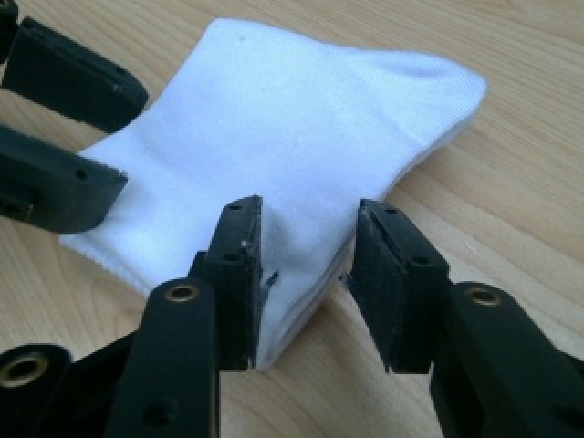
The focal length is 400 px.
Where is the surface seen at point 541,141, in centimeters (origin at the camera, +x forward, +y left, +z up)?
(15.4, -9.5, 3.0)

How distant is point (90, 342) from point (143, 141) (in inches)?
2.56

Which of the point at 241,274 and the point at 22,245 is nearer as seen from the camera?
the point at 241,274

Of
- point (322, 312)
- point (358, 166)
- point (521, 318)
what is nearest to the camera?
point (521, 318)

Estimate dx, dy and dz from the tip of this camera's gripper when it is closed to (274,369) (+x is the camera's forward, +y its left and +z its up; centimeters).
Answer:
(0.3, 1.0, -3.7)

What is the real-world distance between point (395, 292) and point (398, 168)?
0.040 m

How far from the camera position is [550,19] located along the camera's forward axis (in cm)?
19.0

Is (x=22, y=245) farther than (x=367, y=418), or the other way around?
(x=22, y=245)

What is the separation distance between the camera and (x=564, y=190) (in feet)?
0.468

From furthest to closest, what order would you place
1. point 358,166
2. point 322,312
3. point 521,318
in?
1. point 322,312
2. point 358,166
3. point 521,318

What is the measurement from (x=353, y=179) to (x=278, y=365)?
0.059 m

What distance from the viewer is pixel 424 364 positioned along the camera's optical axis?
0.243ft

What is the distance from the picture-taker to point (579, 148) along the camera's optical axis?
0.497 ft

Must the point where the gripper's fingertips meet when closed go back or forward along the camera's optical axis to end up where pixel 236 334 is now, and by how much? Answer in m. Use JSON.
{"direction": "back", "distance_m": 0.042}

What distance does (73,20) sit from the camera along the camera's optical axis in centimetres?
20.7

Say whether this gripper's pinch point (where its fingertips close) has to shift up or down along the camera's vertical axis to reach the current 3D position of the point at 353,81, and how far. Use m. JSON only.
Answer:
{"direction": "up", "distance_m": 0.043}

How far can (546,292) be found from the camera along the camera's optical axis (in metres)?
0.124

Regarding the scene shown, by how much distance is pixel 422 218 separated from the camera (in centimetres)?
13.9

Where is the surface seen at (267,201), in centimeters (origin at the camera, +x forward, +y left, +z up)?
(9.9, 0.6, 0.4)

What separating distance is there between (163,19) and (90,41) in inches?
1.52

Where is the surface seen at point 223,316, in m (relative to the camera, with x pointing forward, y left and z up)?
(0.070, 0.012, -0.017)

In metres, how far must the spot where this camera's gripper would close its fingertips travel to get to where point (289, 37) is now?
0.060

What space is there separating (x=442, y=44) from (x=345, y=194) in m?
0.127

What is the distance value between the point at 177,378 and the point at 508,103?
16.8 cm

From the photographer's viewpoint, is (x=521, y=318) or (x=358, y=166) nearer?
(x=521, y=318)

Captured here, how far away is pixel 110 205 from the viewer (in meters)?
0.098

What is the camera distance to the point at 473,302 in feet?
0.217
